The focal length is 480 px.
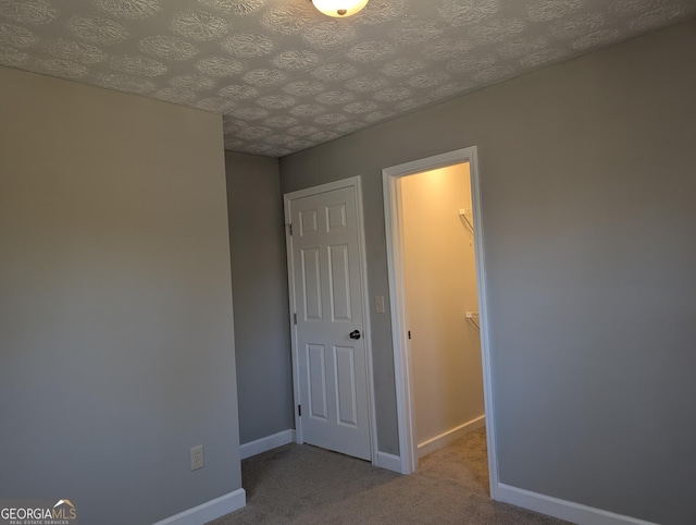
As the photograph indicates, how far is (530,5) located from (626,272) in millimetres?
1317

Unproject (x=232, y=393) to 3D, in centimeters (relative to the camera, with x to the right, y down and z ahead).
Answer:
(-73, 82, 299)

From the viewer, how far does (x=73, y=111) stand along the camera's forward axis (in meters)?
2.45

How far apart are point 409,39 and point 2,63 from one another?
6.14 feet

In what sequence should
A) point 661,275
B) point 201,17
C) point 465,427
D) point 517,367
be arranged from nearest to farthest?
point 201,17, point 661,275, point 517,367, point 465,427

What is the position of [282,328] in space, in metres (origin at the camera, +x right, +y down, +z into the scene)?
(-0.57, 0.57, 4.13)

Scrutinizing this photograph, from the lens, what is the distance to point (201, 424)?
9.30 feet

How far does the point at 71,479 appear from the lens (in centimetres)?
232

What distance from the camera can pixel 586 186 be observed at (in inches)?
97.0

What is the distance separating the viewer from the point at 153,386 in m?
2.65

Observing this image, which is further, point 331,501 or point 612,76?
point 331,501

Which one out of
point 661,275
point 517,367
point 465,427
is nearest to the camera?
point 661,275

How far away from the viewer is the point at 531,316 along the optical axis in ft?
8.76

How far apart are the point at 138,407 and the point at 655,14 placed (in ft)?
10.3

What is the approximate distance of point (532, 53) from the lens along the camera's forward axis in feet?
7.87

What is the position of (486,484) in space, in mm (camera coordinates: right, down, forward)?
(885, 1412, 3043)

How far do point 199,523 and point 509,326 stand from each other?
2.12 meters

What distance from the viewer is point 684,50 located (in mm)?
2168

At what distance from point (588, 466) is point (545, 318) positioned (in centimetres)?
78

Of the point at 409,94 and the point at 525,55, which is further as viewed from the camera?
the point at 409,94

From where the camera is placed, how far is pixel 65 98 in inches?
95.2

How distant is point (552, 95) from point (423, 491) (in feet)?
8.10
